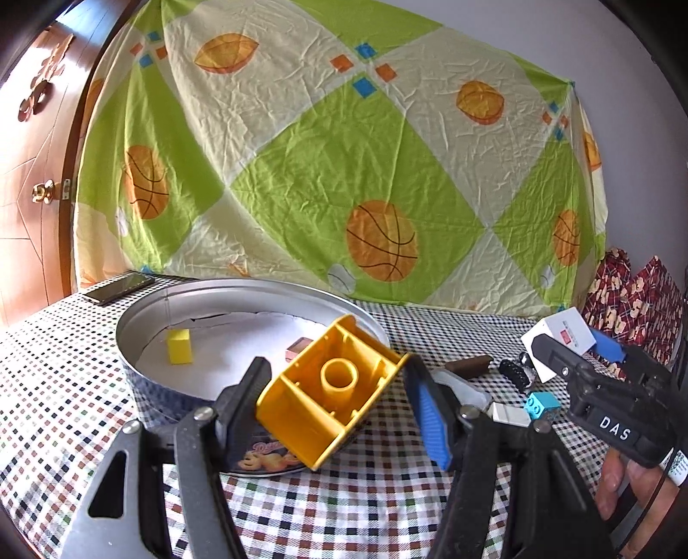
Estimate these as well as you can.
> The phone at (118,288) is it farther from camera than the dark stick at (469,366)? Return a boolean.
true
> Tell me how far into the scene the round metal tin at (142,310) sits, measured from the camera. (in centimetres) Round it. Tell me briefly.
I'd say 24 centimetres.
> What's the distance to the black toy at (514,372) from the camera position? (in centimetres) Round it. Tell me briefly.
30 centimetres or so.
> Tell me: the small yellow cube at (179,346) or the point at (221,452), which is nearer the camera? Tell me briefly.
The point at (221,452) is nearer.
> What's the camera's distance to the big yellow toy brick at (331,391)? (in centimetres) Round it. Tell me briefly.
Its depth is about 9 centimetres.
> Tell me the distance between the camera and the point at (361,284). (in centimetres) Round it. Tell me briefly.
It's about 55 centimetres away.
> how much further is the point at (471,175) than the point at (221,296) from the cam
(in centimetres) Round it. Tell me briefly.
Roughly 12 centimetres.
